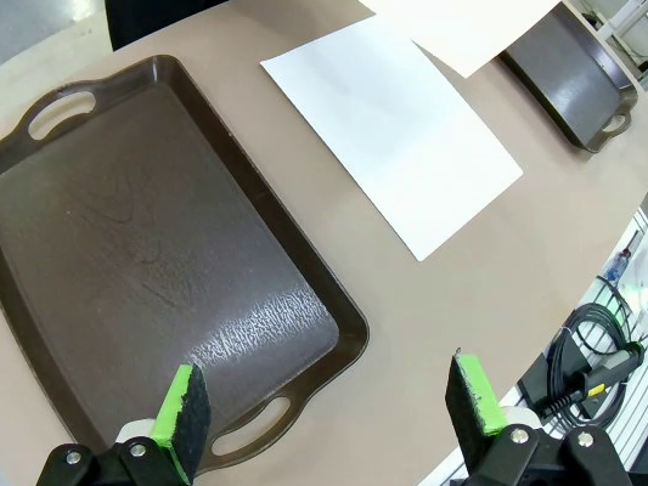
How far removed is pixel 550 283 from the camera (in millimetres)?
506

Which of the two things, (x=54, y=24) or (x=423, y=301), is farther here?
(x=54, y=24)

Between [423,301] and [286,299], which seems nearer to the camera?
[286,299]

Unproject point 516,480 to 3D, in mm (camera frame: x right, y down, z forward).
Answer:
(39, 47, 73)

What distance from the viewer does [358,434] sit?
15.77 inches

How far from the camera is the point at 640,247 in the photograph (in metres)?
0.752

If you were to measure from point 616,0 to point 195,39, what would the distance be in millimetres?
3849

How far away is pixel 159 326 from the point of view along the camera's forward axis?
38.1 centimetres

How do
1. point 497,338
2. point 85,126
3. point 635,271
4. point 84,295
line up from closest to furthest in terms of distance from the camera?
point 84,295, point 85,126, point 497,338, point 635,271

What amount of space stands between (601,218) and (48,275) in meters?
0.712

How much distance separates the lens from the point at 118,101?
17.08 inches

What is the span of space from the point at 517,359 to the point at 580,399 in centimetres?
25.1

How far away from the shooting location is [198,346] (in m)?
0.385

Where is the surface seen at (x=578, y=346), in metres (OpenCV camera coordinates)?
(0.429, 0.177, 0.644)

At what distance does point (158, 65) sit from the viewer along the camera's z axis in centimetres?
44.0

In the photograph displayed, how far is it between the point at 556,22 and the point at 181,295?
79.4 cm

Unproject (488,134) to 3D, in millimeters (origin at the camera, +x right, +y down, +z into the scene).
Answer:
(220, -144, 548)

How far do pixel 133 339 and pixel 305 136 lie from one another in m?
0.280

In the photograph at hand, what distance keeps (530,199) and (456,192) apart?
118 millimetres

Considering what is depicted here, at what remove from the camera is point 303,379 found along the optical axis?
1.294 feet

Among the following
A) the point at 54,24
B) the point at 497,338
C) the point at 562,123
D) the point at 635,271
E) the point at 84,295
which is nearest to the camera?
the point at 84,295

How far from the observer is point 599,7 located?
99.45 inches

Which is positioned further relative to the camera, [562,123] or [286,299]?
[562,123]
